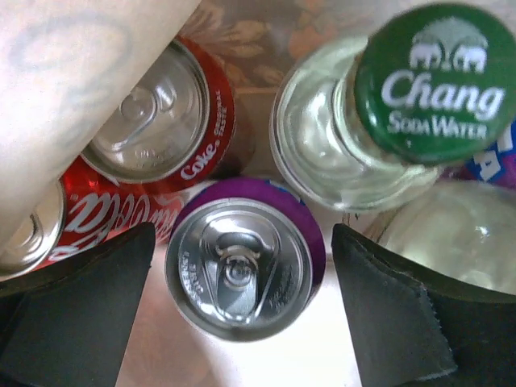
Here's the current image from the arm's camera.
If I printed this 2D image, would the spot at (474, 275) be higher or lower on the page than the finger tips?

In the 2D image, the spot at (474, 275) appears lower than the finger tips.

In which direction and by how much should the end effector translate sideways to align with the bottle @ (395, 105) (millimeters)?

Around 30mm to the right.

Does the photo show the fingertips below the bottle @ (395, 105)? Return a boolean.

True.

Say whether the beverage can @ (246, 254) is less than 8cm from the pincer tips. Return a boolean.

true

